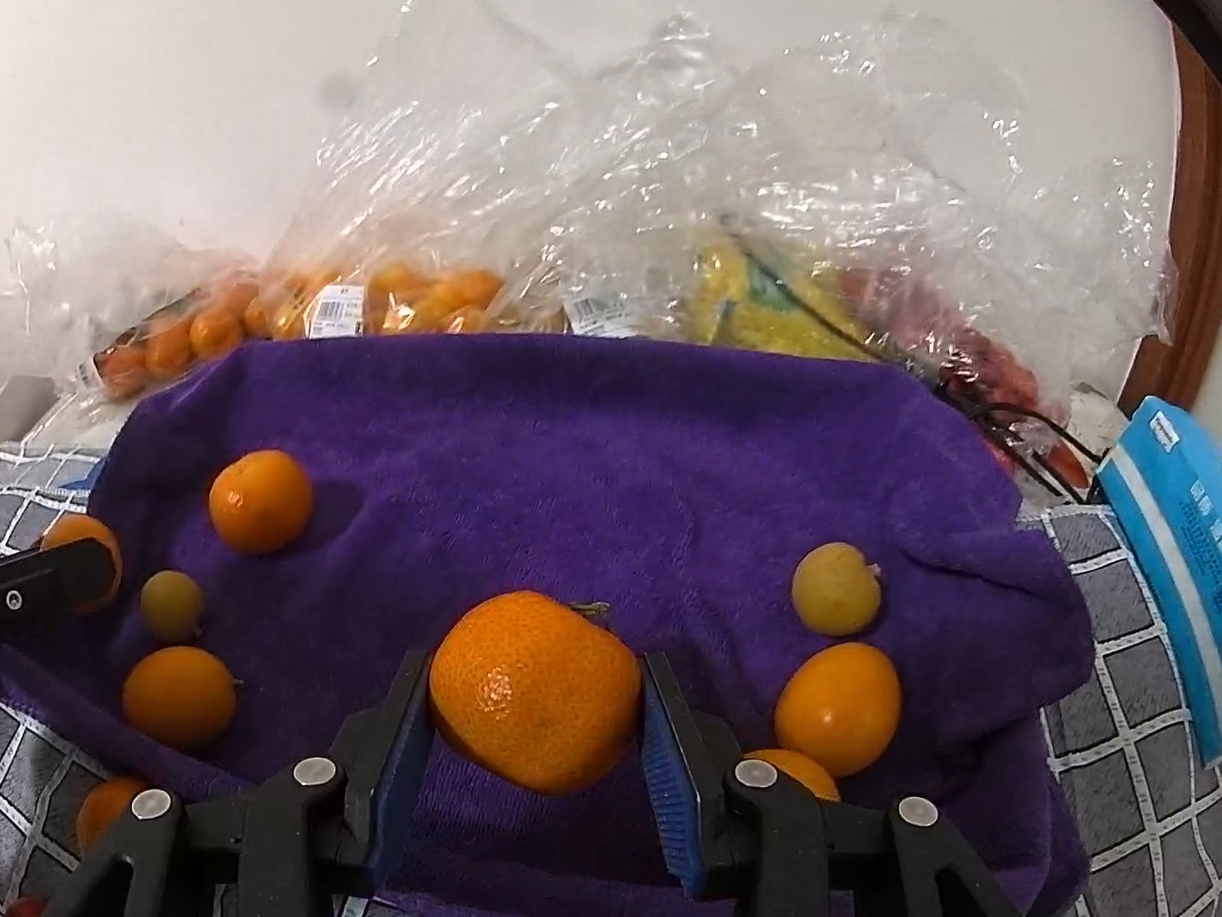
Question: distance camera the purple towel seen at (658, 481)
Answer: 208mm

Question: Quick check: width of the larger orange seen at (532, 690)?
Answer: 41mm

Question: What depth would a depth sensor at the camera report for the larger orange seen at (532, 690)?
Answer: 97mm

